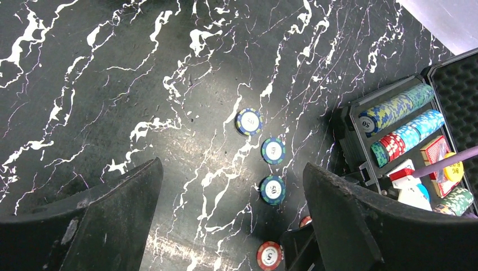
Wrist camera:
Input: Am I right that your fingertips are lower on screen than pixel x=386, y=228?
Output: no
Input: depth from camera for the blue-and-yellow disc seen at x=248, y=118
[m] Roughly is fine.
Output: approximately 0.35 m
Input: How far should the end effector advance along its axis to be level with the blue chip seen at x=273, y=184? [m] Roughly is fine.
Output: approximately 0.09 m
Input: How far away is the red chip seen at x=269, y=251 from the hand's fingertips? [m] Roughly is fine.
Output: approximately 0.25 m
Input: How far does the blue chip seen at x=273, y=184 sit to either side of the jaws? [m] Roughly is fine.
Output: right: 0.06 m
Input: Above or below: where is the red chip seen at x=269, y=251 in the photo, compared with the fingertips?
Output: below
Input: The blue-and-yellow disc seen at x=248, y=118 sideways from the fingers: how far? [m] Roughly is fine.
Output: right: 0.02 m
